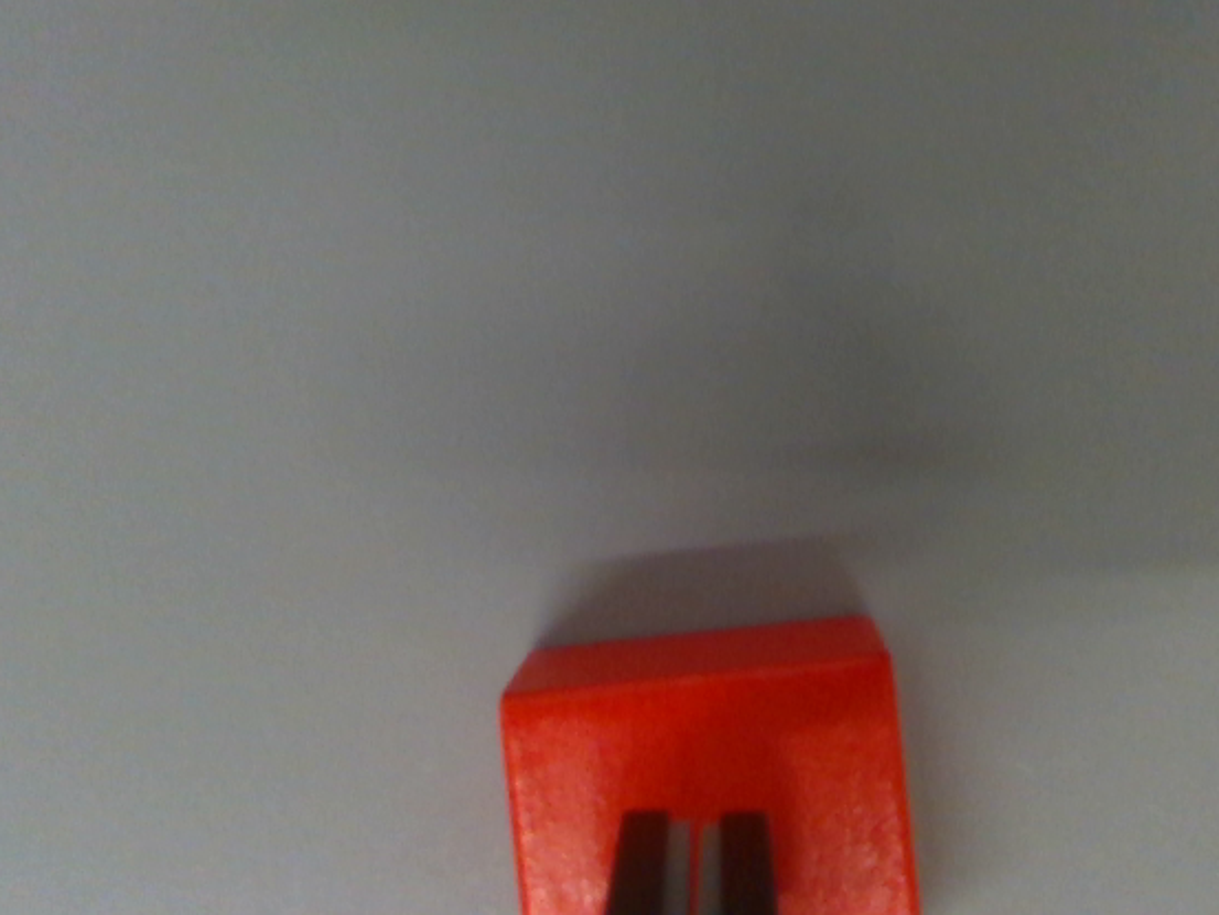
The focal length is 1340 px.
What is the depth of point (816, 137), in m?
0.165
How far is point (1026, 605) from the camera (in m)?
0.168
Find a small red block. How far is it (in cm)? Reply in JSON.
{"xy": [770, 717], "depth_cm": 15.1}
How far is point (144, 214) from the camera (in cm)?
16.7
